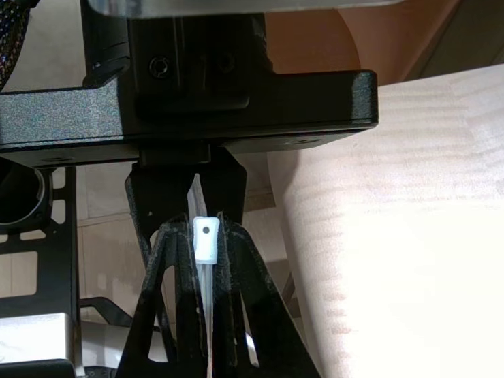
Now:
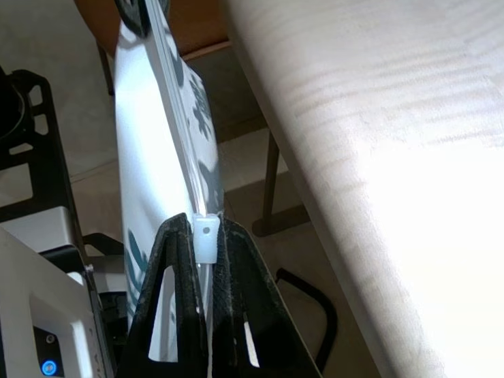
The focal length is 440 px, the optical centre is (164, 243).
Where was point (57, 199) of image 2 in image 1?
[60, 304]
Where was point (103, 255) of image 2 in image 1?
[106, 323]
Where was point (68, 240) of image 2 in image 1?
[65, 349]
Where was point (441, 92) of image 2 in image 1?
out of view
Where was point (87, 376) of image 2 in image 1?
out of view
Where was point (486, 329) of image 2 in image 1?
out of view
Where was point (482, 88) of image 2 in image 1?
out of view
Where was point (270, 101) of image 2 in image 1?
[305, 296]
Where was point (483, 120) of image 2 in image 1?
out of view
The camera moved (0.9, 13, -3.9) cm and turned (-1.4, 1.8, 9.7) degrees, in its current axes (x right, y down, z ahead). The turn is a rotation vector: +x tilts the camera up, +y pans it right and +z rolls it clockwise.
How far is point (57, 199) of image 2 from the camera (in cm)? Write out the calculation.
In image 1: (60, 304)
Lens distortion: small
With the camera's turn undone = (60, 304) rotated by (1.4, -1.8, -9.7) degrees = (57, 311)
Parallax in y = 311 - 199 = 112 px
Pixels from centre = 311 - 243 = 68 px
Depth = (focal length × move down - pixels from centre × move ahead) / parallax = (440 × 13 - 68 × (-3.9)) / 112 = (5720 - (-265.2)) / 112 = 5985.2 / 112 = 53.4 cm
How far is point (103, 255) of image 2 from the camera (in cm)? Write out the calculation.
In image 1: (106, 323)
Lens distortion: small
With the camera's turn undone = (106, 323) rotated by (1.4, -1.8, -9.7) degrees = (106, 322)
Parallax in y = 322 - 255 = 67 px
Pixels from centre = 322 - 243 = 79 px
Depth = (focal length × move down - pixels from centre × move ahead) / parallax = (440 × 13 - 79 × (-3.9)) / 67 = (5720 - (-308.1)) / 67 = 6028.1 / 67 = 90.0 cm
